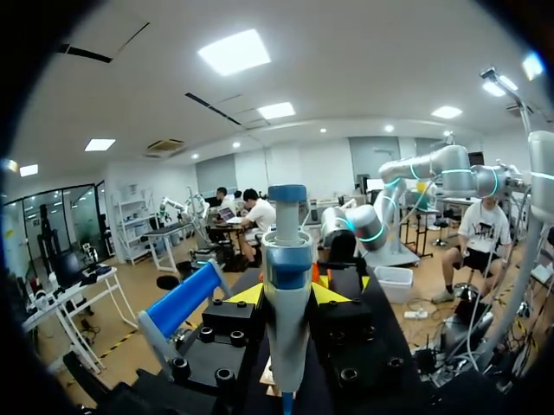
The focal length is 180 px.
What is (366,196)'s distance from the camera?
483.9 cm

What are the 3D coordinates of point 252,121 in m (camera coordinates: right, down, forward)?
(-0.692, -1.956, 3.376)

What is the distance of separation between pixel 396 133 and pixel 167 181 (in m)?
7.172

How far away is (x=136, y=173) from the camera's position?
3.570 meters

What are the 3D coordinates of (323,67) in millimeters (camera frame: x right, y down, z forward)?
(457, -1826, 1672)

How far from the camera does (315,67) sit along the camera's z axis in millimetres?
1674

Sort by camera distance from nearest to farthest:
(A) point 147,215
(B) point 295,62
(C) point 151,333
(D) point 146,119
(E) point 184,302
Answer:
(C) point 151,333, (E) point 184,302, (B) point 295,62, (D) point 146,119, (A) point 147,215

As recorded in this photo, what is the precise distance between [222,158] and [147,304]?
16.299 ft

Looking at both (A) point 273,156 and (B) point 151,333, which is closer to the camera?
(B) point 151,333

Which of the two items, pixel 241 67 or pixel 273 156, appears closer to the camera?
pixel 241 67

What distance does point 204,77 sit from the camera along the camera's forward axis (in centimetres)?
151.1

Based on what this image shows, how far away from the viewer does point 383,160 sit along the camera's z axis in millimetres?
4978

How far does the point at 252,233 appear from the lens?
2743 mm

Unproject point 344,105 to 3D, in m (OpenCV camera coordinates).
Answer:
(1.112, -2.110, 2.884)

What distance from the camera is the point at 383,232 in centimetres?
61.8

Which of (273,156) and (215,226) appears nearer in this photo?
(215,226)

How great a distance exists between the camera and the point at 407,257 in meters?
2.135

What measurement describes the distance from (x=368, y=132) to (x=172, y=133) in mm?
4930

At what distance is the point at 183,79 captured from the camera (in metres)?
1.396

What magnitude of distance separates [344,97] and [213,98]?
209.9cm

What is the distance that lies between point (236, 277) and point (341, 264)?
2.360m

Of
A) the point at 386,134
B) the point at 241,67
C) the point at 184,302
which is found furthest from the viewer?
the point at 386,134

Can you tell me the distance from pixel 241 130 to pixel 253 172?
1.908 meters
